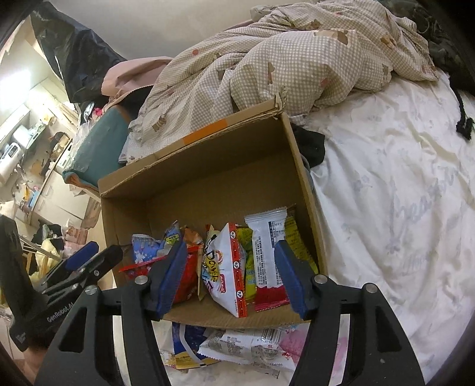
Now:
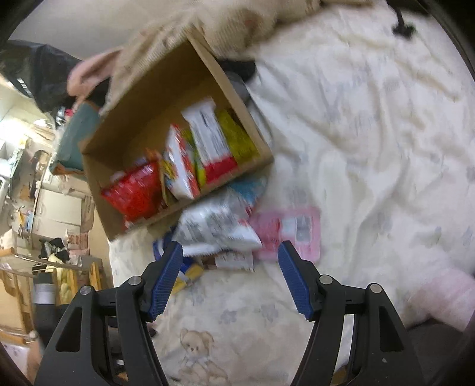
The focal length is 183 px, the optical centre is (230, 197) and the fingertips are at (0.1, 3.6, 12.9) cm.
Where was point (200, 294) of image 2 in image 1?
[213, 374]
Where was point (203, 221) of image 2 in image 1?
[247, 347]
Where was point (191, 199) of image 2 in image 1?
[234, 318]
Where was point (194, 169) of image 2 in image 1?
[244, 282]
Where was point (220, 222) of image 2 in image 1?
[264, 352]
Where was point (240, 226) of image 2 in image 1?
[281, 357]
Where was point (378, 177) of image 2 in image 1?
[408, 319]
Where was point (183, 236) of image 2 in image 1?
[219, 347]
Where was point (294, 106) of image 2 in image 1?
[360, 223]
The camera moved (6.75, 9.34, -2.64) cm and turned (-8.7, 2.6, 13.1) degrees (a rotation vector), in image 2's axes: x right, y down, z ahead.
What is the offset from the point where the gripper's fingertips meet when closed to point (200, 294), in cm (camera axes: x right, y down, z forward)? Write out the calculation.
Match in image 1: (213, 374)
Lens distortion: too large to triangulate
Depth ≈ 23.8 cm
Right of the camera ≈ -4.4 cm
Down from the camera ≈ 14.1 cm
From the fingertips = (right, down, depth) − fingertips = (-4.4, 14.1, 23.8) − (0.1, 3.6, 12.9) = (-4.5, 10.5, 10.9) cm
Between the fingers? no
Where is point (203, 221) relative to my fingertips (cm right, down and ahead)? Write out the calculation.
Match in image 1: (247, 347)
Lens distortion: too large to triangulate
Depth ≈ 18.0 cm
Right of the camera = (x − centre x) × depth / focal length = (203 − 230) × 18.0 / 183 = -2.7 cm
Down from the camera = (y − centre y) × depth / focal length = (221 − 197) × 18.0 / 183 = 2.4 cm
From the fingertips = (right, down, depth) − fingertips = (-2.7, 2.4, 18.0) − (0.1, 3.6, 12.9) = (-2.8, -1.2, 5.1) cm
Between the fingers? no
